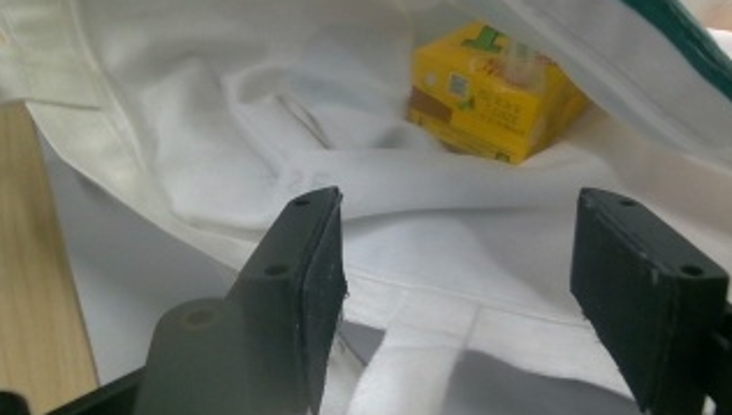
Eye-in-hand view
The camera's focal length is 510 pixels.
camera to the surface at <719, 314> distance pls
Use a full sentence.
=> From the viewpoint of this photo, the surface at <719, 314> is 6.5 centimeters away.
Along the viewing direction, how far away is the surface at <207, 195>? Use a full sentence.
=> The z-distance from the camera to the surface at <207, 195> is 24.3 centimeters.
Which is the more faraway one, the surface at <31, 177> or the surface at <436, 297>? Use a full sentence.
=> When the surface at <31, 177> and the surface at <436, 297> are compared by camera distance, the farther is the surface at <31, 177>.
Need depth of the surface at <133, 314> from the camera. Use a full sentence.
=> Seen from the camera, the surface at <133, 314> lies at a depth of 20.7 centimeters.
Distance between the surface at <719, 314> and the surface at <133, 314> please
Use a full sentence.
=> A string stretched from the surface at <719, 314> to the surface at <133, 314> would measure 20.0 centimeters.
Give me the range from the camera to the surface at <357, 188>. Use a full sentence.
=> The distance between the lens and the surface at <357, 188> is 23.0 centimeters.
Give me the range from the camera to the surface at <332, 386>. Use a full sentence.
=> Along the camera's viewing axis, the surface at <332, 386> is 17.6 centimeters out.
